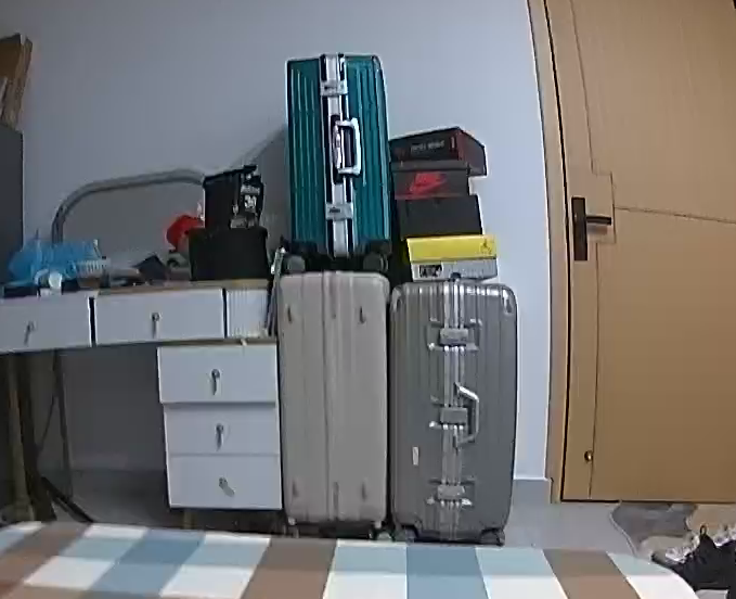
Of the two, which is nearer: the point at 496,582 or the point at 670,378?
the point at 496,582

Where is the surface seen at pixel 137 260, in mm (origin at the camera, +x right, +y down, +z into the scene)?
(-817, -162, 2311)

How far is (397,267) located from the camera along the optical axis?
193.9 centimetres

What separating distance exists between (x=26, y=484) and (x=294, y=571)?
1.936m

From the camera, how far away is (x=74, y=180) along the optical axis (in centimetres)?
234.4

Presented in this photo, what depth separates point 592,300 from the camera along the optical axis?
227.1 centimetres

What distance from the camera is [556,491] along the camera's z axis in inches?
89.40

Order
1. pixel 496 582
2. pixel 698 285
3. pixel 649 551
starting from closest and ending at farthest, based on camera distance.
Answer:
pixel 496 582 → pixel 649 551 → pixel 698 285

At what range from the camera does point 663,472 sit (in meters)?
2.255

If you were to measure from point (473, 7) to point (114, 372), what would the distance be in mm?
1891

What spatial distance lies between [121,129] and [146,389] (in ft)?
3.250

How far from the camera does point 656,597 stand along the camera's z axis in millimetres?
470

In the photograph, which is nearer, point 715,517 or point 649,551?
point 649,551

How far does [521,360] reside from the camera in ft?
7.486

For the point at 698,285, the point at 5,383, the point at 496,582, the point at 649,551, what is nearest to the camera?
the point at 496,582

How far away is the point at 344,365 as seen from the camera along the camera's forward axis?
5.906 ft

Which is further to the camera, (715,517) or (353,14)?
(353,14)

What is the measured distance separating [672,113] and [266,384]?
70.57 inches

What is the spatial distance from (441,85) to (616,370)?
45.70 inches

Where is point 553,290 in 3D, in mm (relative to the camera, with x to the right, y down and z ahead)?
(645, -55, 2280)

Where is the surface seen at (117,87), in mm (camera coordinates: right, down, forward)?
(-902, -860, 2349)

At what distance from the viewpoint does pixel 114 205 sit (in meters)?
2.320

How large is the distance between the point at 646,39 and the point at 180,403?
2.140m
